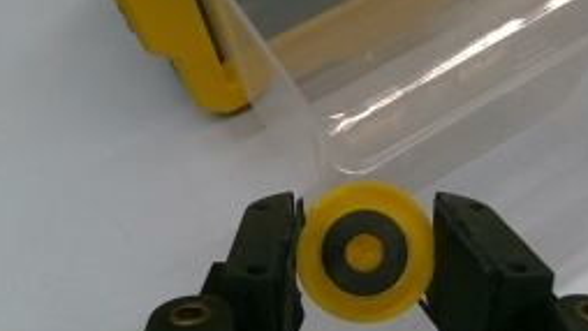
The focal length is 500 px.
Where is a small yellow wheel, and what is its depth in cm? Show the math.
Pixel: (366, 237)
Edge pixels: (364, 181), (364, 320)
Apparent size = 320 - 181 = 139 px
Real size ≈ 2.6 cm
Depth = focal length * real size / apparent size = 500 * 2.6 / 139 = 9.4 cm
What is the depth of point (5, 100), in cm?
26.4
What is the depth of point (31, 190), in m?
0.239
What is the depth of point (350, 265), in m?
0.093
